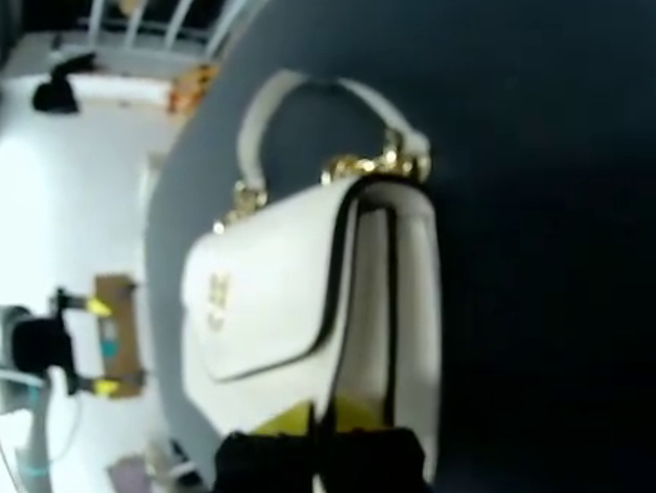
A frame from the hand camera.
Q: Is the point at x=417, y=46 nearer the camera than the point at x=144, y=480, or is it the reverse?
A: the point at x=417, y=46
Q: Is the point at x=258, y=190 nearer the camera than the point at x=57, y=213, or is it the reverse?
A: the point at x=258, y=190
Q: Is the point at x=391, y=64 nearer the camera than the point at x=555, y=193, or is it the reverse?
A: the point at x=555, y=193
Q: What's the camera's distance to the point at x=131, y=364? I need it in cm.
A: 178.7 cm
